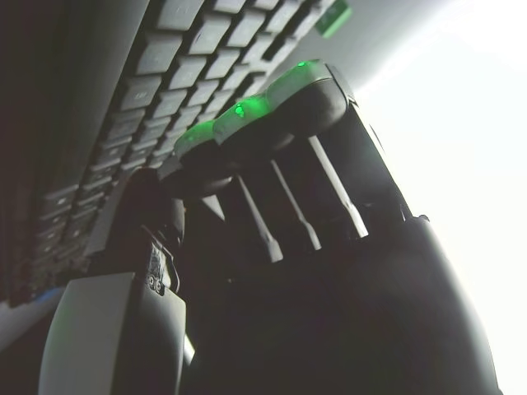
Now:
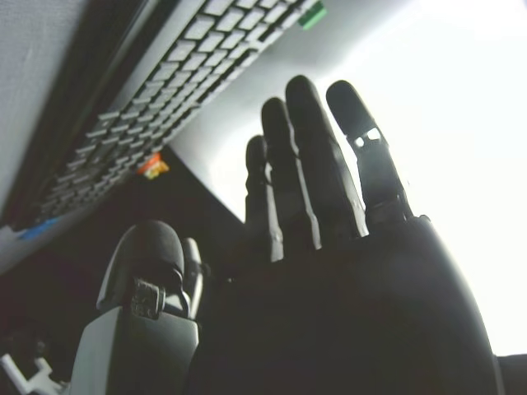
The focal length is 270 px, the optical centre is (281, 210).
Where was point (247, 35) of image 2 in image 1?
[244, 55]
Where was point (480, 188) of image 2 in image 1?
out of view
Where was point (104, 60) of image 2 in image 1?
[11, 126]
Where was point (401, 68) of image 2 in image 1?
[449, 69]
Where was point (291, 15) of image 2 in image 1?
[307, 17]
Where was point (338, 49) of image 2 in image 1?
[368, 57]
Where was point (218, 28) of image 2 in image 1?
[191, 50]
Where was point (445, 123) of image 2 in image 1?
[512, 129]
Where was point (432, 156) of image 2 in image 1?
[497, 170]
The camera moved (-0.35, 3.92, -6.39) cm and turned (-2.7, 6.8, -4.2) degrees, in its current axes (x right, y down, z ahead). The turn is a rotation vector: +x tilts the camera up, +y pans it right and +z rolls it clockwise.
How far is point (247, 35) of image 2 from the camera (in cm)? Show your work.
Match in image 1: (244, 55)
Lens distortion: small
Corrected for the turn = (244, 55) rotated by (2.7, -6.8, 4.2) degrees = (222, 30)
Parallax in x = 222 - 247 = -25 px
Pixels from centre = 222 - 281 = -59 px
Depth = (focal length * move right - pixels from centre * move ahead) / parallax = (270 * (-0.35) - (-59) * (-6.39)) / (-25) = (-94.5 - 377.01) / (-25) = -471.51 / (-25) = 18.9 cm
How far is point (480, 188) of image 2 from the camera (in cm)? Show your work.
Match in image 1: out of view, so can't triangulate
Depth ~ 46.7 cm
